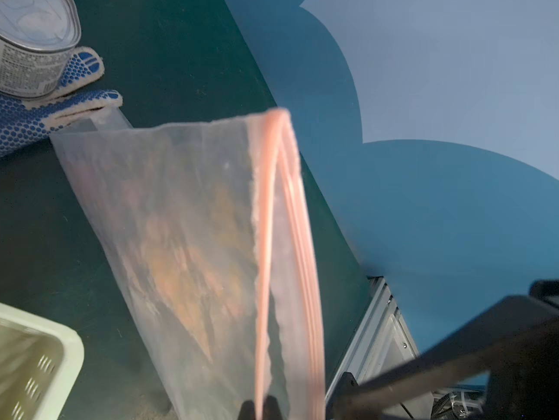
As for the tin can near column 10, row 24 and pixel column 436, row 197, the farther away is pixel column 436, row 197.
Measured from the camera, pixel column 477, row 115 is 39.5 cm away.
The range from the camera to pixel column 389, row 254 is 54.0 cm.
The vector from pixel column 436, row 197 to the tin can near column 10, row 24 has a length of 50.1 cm.
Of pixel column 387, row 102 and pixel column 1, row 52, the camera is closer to pixel column 1, row 52.
